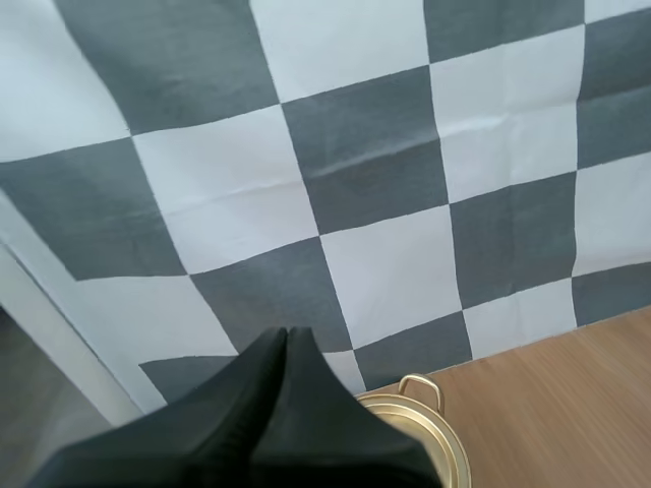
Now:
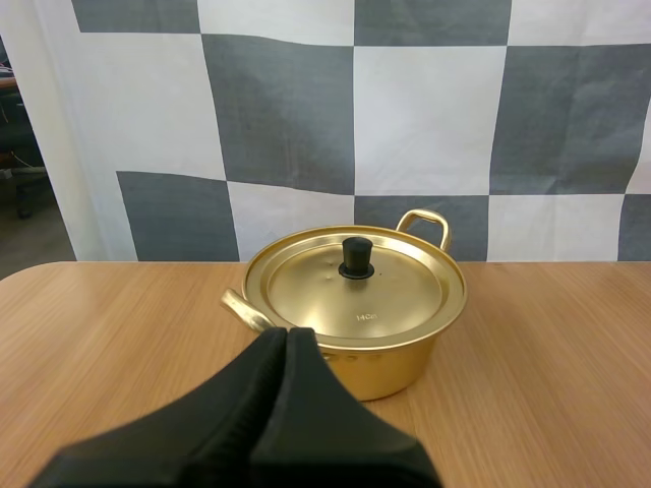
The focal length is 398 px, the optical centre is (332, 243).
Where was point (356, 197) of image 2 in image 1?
[355, 351]
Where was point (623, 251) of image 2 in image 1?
[579, 317]
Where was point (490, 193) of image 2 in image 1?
[463, 308]
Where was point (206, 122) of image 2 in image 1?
[210, 320]
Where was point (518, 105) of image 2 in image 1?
[469, 240]
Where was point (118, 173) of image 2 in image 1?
[141, 365]
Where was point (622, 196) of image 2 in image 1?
[569, 279]
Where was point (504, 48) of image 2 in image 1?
[446, 206]
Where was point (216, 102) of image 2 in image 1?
[214, 307]
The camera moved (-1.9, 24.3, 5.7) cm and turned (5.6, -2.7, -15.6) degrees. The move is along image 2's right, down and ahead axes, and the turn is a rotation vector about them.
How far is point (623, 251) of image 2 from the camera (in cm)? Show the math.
Same point in image 1: (579, 317)
Lens distortion: small
With the camera's turn undone = (579, 317) rotated by (-5.6, 2.7, 15.6) degrees = (577, 432)
Parallax in y = 432 - 251 = 181 px
Pixels from centre = 432 - 243 = 189 px
Depth = (focal length * move down - pixels from centre * move ahead) / parallax = (398 * 24.3 - 189 * 5.7) / 181 = (9671.4 - 1077.3) / 181 = 8594.1 / 181 = 47.5 cm
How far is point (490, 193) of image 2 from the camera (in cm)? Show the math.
Same point in image 1: (463, 308)
Lens distortion: small
With the camera's turn undone = (463, 308) rotated by (-5.6, 2.7, 15.6) degrees = (459, 387)
Parallax in y = 387 - 193 = 194 px
Pixels from centre = 387 - 243 = 144 px
Depth = (focal length * move down - pixels from centre * move ahead) / parallax = (398 * 24.3 - 144 * 5.7) / 194 = (9671.4 - 820.8) / 194 = 8850.6 / 194 = 45.6 cm
